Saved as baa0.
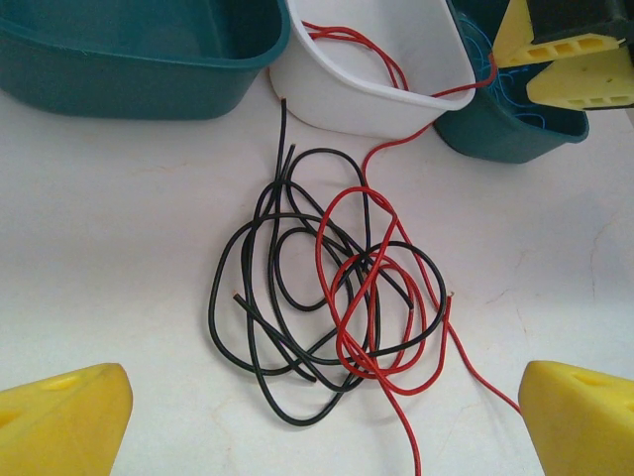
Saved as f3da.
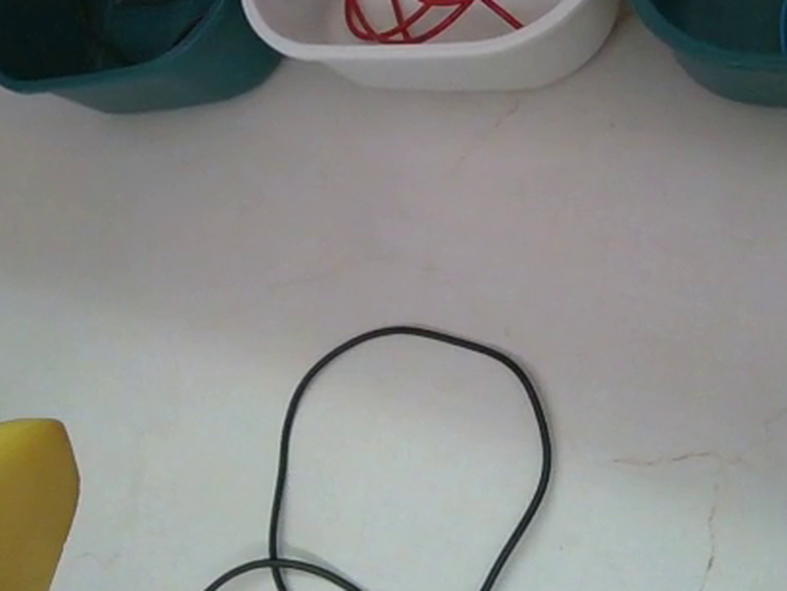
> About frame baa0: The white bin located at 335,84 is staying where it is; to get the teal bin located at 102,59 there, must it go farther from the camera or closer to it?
farther
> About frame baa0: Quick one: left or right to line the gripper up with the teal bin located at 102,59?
left
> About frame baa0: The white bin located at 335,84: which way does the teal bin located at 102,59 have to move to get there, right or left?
right
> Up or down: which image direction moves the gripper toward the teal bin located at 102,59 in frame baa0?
up
